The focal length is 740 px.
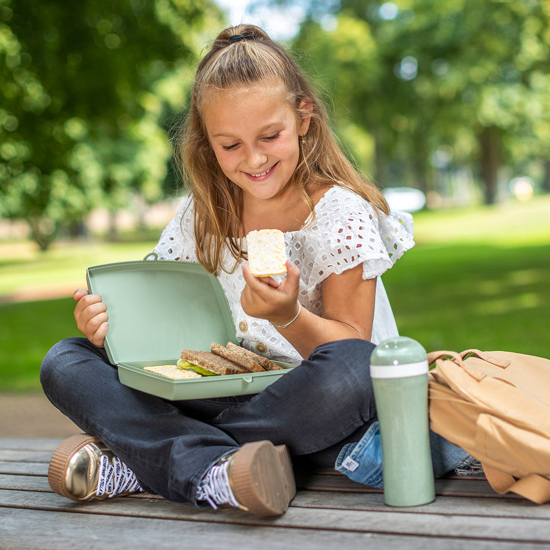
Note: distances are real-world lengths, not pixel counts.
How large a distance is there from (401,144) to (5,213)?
16202 mm

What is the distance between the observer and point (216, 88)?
2.59 metres

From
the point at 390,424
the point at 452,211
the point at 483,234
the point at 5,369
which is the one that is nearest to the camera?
the point at 390,424

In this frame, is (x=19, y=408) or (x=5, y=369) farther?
(x=5, y=369)

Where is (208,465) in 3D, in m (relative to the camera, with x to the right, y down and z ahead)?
(-0.19, 0.53, 2.07)

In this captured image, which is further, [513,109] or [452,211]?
[452,211]

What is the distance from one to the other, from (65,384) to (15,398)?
446 centimetres

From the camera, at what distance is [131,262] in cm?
279

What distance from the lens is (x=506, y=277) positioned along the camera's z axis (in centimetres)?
1203

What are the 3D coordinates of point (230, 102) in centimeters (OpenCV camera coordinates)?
(-15, -59, 255)

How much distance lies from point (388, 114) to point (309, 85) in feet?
73.9

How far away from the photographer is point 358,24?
2408 centimetres

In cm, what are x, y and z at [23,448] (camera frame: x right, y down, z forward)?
(-111, 77, 328)

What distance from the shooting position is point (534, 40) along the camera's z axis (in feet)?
68.0

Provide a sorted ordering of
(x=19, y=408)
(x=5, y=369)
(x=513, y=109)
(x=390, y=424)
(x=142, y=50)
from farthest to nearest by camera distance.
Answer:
(x=513, y=109)
(x=142, y=50)
(x=5, y=369)
(x=19, y=408)
(x=390, y=424)

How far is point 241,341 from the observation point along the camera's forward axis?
2782 mm

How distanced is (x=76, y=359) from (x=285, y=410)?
32.3 inches

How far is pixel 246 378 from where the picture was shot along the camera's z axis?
2.19m

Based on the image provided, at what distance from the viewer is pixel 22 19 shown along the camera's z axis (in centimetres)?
944

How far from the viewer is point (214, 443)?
221cm

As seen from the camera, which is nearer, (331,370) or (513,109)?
(331,370)

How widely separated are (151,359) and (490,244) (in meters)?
16.4

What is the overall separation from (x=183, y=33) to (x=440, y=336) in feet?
23.3
